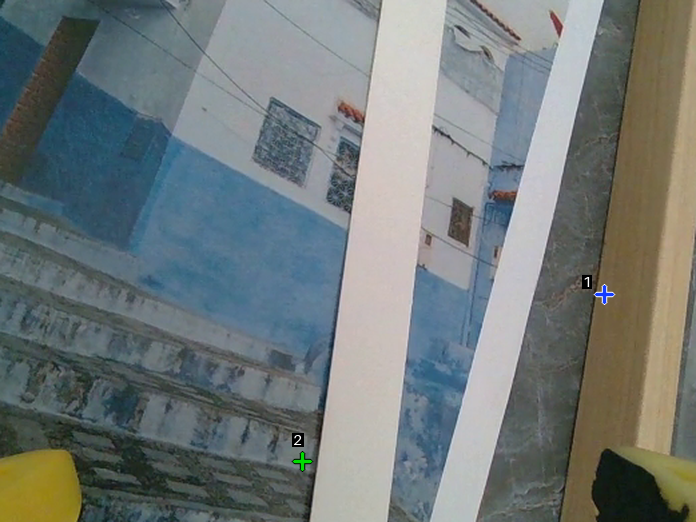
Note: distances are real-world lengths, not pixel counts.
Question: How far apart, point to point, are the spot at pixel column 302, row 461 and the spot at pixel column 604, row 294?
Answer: The distance is about 13.7 cm.

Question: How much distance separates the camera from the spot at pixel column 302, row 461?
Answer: Its depth is about 14.2 cm.

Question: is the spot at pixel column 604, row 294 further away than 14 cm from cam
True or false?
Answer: true

